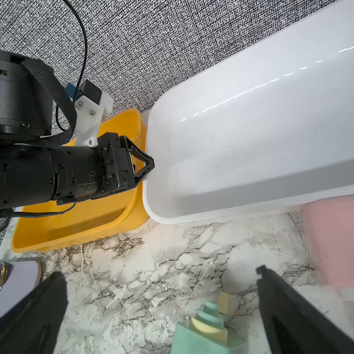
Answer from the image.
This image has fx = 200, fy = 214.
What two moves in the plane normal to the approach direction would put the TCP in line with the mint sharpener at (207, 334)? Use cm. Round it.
right: 4 and down: 11
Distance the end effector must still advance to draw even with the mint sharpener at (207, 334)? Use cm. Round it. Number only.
4
